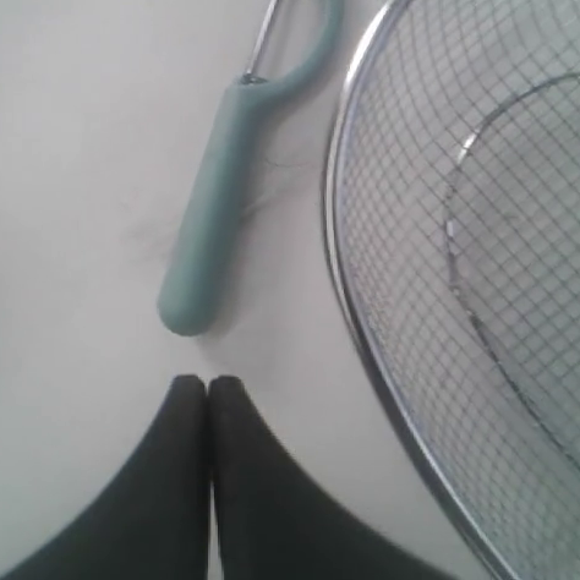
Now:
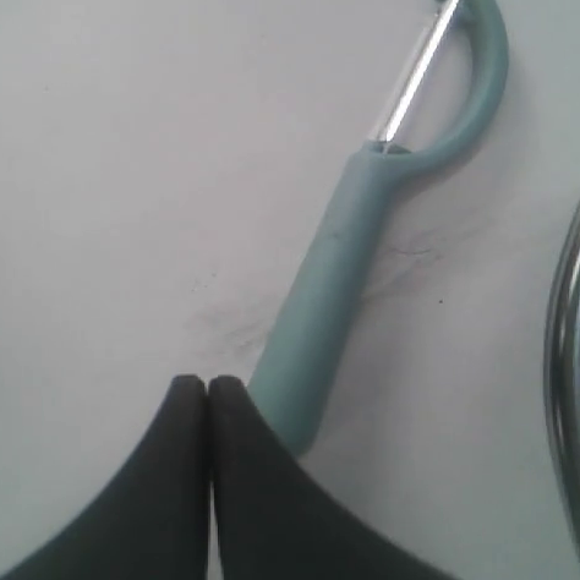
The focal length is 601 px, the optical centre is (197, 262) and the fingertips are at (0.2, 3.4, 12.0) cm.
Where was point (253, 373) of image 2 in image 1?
[165, 276]
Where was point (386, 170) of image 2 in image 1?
[248, 99]
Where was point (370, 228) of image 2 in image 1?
[240, 146]
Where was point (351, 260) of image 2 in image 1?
[227, 173]
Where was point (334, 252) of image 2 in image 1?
[215, 170]
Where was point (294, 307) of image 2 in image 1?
[188, 215]
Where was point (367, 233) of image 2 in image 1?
[238, 150]
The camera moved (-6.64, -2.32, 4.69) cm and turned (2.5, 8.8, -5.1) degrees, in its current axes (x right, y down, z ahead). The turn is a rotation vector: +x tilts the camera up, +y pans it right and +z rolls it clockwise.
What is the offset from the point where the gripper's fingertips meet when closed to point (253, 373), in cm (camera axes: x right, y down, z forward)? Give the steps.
Same point in image 1: (165, 276)
Lens distortion: small
Corrected for the turn = (165, 276) rotated by (-2.5, -8.8, 5.1) degrees = (69, 296)
Parallax in x = 69 - 253 = -184 px
Pixels from centre = 69 - 197 = -128 px
Depth = (focal length * move right - pixels from centre * move ahead) / parallax = (601 * (-6.64) - (-128) * 4.69) / (-184) = (-3990.64 - (-600.32)) / (-184) = -3390.32 / (-184) = 18.4 cm
Right of the camera = (x - centre x) * depth / focal length = (253 - 197) * 18.4 / 601 = 1.7 cm
Down from the camera = (y - centre y) * depth / focal length = (373 - 262) * 18.4 / 601 = 3.4 cm
Offset = (right, down, depth) - fingertips = (1.7, 3.4, 18.4) - (0.2, 3.4, 12.0) = (1.5, 0.0, 6.4) cm
Between the fingers? no
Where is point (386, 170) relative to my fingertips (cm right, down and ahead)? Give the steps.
Same point in image 1: (248, 99)
Lens distortion: small
Corrected for the turn = (248, 99) rotated by (-2.5, -8.8, 5.1) degrees = (169, 128)
Parallax in x = 169 - 386 = -217 px
Pixels from centre = 169 - 197 = -28 px
Depth = (focal length * move right - pixels from centre * move ahead) / parallax = (601 * (-6.64) - (-28) * 4.69) / (-217) = (-3990.64 - (-131.32)) / (-217) = -3859.32 / (-217) = 17.8 cm
Right of the camera = (x - centre x) * depth / focal length = (386 - 197) * 17.8 / 601 = 5.6 cm
Down from the camera = (y - centre y) * depth / focal length = (170 - 262) * 17.8 / 601 = -2.7 cm
Offset = (right, down, depth) - fingertips = (5.6, -2.7, 17.8) - (0.2, 3.4, 12.0) = (5.4, -6.1, 5.8) cm
Between the fingers? no
